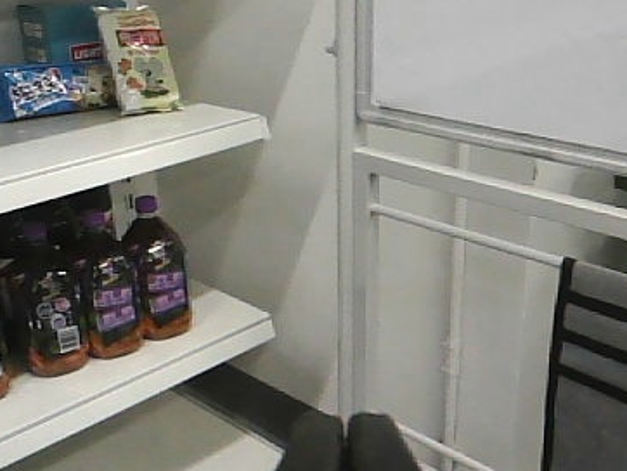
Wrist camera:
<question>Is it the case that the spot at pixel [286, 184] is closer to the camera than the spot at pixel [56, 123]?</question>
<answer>no</answer>
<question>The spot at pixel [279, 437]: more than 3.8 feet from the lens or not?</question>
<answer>yes</answer>
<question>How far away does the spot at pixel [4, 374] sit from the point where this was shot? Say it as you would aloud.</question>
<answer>four feet</answer>
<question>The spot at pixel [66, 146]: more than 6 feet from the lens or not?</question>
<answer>no</answer>
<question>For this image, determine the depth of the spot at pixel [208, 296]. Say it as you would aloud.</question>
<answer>four feet</answer>
